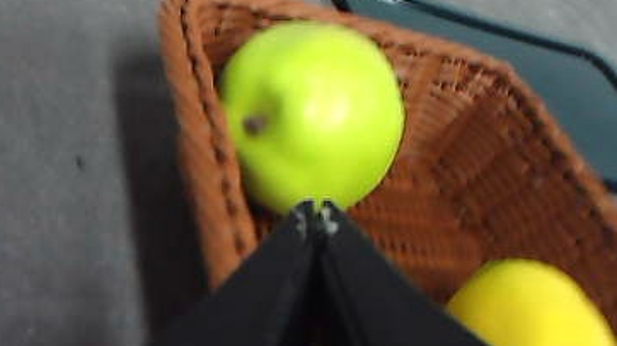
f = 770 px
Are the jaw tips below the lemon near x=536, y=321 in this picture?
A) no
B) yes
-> A) no
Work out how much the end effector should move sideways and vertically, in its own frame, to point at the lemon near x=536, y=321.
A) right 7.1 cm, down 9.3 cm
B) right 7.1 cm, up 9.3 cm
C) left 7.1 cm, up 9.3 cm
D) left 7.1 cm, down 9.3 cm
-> A) right 7.1 cm, down 9.3 cm
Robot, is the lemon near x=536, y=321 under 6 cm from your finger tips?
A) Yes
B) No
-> B) No
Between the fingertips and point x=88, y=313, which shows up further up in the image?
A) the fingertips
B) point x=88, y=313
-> A) the fingertips
